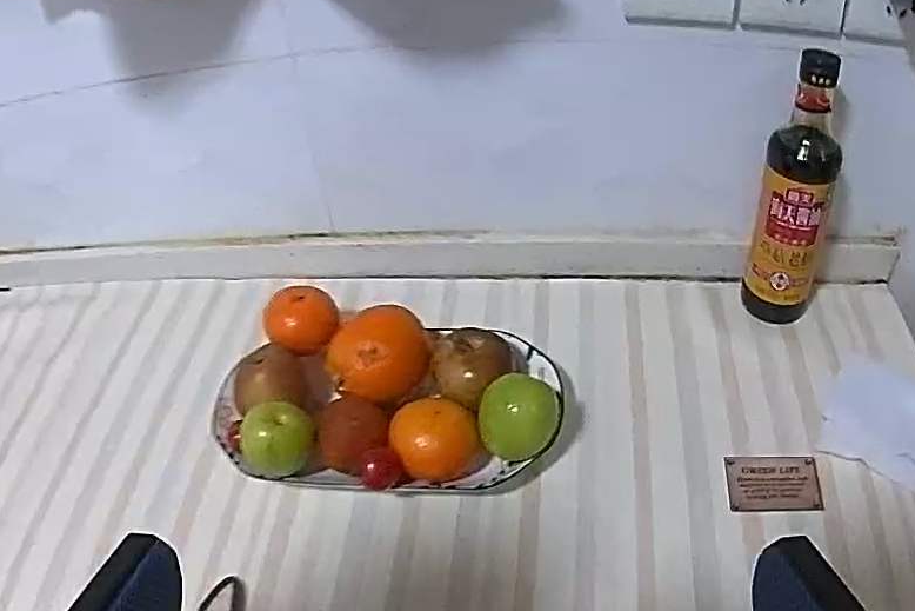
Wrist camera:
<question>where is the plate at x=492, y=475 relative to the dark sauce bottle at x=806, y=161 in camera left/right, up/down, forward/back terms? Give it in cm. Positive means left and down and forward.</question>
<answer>(24.2, 23.3, 1.2)</answer>
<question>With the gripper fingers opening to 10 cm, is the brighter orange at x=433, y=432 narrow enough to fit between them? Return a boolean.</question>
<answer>true</answer>
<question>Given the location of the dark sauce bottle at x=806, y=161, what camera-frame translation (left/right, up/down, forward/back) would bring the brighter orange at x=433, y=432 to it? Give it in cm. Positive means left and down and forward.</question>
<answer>(-28.3, -19.9, 1.1)</answer>
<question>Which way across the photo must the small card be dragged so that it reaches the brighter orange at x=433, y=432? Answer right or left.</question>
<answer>left</answer>
